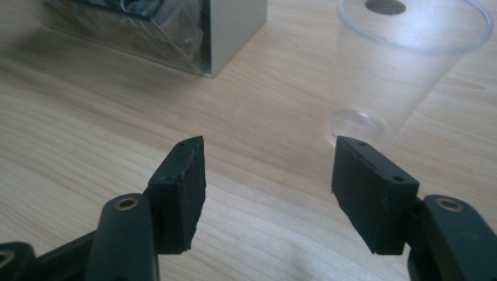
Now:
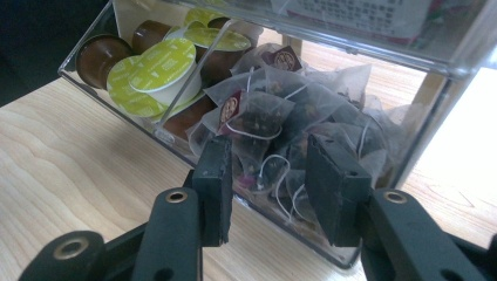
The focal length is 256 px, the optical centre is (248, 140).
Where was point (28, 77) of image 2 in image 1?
out of view
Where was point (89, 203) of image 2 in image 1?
out of view
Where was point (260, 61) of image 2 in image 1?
out of view
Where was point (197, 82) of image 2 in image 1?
out of view
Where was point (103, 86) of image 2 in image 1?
out of view
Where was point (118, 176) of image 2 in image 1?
[27, 63]
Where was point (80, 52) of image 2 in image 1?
out of view
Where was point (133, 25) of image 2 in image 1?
out of view
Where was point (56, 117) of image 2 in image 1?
out of view
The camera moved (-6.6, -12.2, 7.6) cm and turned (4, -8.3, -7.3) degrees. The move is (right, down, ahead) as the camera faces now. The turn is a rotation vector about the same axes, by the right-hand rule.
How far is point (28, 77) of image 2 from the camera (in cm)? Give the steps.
Match in image 1: out of view, so can't triangulate
Depth by eye ≈ 87.9 cm
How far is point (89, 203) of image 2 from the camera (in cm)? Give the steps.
Match in image 1: out of view, so can't triangulate
Depth by eye ≈ 21.5 cm
